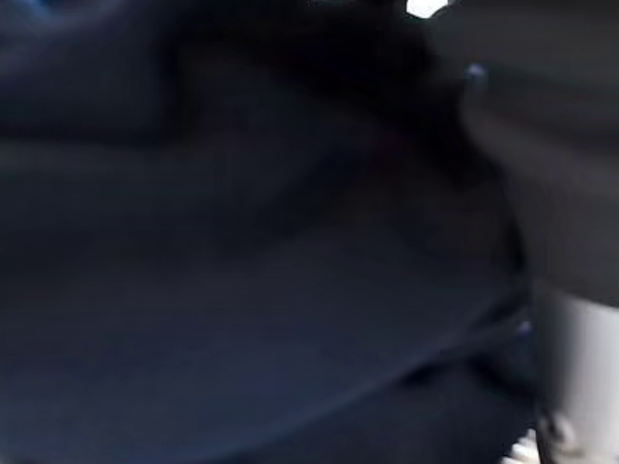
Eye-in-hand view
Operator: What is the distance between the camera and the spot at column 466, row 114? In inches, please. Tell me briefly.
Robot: I'd say 3.0 inches.
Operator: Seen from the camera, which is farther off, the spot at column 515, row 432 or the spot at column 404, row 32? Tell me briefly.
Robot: The spot at column 515, row 432 is further away.
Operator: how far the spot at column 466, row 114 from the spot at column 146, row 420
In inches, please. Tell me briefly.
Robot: About 3.2 inches apart.
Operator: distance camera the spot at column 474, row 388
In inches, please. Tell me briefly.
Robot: About 5.2 inches from the camera.
